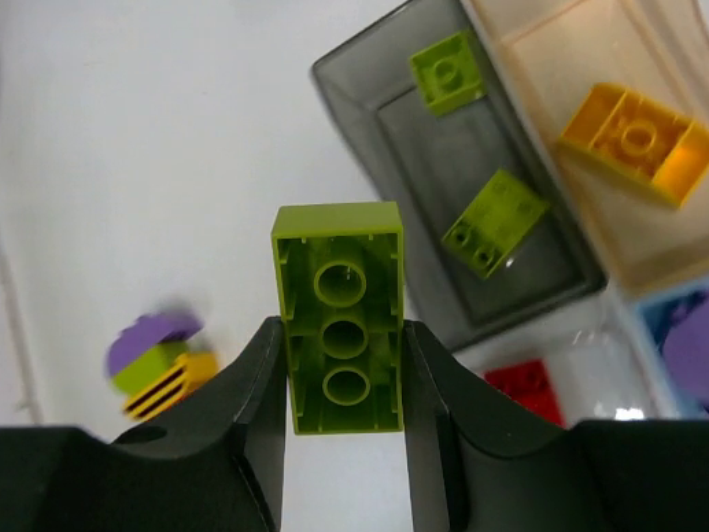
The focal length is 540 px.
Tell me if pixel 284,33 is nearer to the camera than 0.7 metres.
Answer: yes
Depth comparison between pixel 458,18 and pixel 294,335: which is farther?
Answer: Pixel 458,18 is the farther one.
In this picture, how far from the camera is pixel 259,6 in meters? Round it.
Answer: Roughly 0.36 metres from the viewpoint.
